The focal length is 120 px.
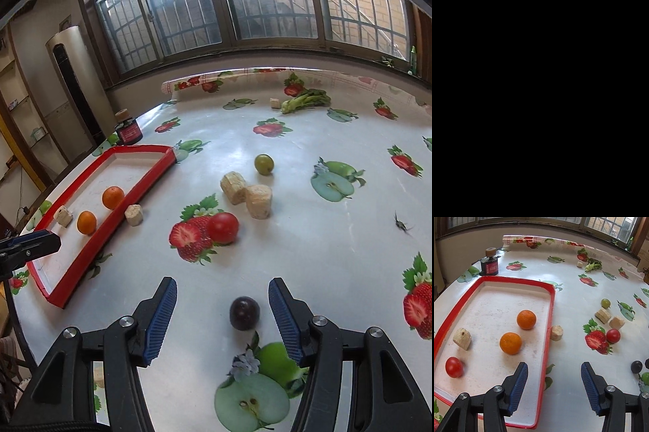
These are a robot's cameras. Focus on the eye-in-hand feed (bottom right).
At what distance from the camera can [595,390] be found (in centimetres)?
7.1

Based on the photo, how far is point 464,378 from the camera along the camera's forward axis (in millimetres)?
158

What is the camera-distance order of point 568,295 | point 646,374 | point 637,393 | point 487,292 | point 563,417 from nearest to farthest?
point 563,417, point 637,393, point 646,374, point 487,292, point 568,295

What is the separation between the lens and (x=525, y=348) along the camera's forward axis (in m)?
0.208

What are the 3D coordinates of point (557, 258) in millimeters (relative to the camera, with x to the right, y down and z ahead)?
(68, -312, 520)

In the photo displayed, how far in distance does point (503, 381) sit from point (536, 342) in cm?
9.0

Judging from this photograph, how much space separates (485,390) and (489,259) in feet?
1.161

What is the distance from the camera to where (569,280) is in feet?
1.261

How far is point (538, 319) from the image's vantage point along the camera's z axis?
0.255 meters

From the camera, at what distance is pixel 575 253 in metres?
0.555

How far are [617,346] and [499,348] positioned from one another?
24.6cm

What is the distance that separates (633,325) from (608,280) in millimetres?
255

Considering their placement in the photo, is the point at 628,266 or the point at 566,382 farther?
the point at 628,266

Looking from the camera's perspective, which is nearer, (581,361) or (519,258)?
(581,361)

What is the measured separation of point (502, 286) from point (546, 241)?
341mm

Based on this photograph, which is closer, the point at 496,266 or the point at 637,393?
the point at 637,393

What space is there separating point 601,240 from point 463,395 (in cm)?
148.2

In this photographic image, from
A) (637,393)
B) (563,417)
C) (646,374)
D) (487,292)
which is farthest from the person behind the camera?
(487,292)

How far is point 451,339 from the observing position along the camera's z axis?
0.198m

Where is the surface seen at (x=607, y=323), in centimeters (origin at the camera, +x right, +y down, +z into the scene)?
(16.4, -0.4, 27.6)

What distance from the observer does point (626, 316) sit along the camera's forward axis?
310mm

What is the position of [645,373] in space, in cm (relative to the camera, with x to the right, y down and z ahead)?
(24.1, 11.1, 19.3)

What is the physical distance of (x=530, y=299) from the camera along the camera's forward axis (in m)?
0.293
